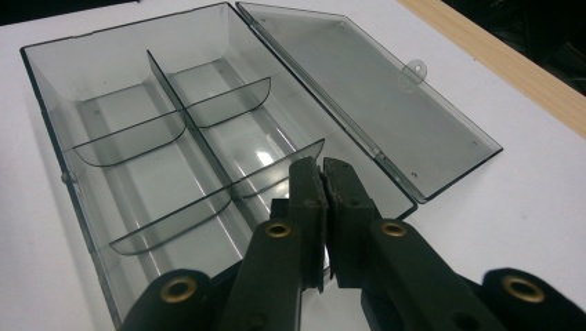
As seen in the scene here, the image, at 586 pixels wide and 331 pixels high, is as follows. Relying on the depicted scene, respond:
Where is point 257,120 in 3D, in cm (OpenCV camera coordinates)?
(-2.4, -3.0, 20.6)

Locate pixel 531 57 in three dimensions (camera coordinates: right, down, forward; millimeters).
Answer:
(991, -448, 1237)

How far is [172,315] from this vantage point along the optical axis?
51mm

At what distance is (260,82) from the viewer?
0.634 ft

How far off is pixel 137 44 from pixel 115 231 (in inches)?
4.63

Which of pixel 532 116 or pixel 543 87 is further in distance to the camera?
pixel 543 87

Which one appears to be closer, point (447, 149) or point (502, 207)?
point (502, 207)

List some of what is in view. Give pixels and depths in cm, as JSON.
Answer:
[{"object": "lid", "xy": [373, 97], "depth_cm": 23.3}, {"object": "empty box", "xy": [140, 166], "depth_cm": 17.7}]

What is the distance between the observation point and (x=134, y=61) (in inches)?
7.83

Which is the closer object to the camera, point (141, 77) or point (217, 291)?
point (217, 291)

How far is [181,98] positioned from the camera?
8.25 inches

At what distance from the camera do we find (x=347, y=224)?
0.076 meters

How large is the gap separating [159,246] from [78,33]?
196 millimetres

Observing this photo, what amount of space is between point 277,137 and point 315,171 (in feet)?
0.347

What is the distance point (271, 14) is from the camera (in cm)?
27.3

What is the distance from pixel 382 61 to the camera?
10.21 inches

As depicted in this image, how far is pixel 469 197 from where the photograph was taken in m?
0.192

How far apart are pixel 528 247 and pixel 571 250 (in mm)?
27
